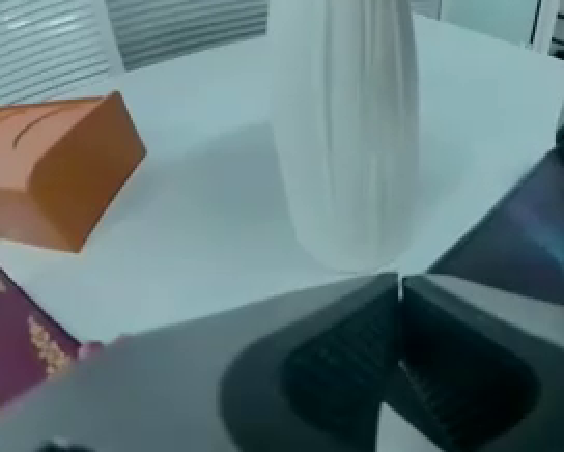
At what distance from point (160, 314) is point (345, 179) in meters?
0.167

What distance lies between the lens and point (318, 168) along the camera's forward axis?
0.526 feet

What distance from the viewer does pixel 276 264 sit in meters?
0.246

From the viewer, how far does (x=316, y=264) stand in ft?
0.779

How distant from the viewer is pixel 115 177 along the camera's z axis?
331 mm

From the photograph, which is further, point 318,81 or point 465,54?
point 465,54

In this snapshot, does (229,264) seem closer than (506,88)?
Yes

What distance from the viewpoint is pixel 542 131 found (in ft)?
0.861

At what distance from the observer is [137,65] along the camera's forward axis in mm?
766

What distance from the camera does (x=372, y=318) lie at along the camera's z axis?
96 mm

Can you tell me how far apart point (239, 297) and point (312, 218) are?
0.083m

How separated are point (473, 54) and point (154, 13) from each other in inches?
29.87

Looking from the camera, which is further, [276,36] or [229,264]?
[229,264]

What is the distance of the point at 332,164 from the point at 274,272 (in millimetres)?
112

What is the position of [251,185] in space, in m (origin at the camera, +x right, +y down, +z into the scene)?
(-0.029, -0.037, 0.309)

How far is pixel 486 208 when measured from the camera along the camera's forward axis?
0.226m

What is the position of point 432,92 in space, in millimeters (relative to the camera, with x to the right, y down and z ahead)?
(197, -176, 361)

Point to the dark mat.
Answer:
(560, 231)
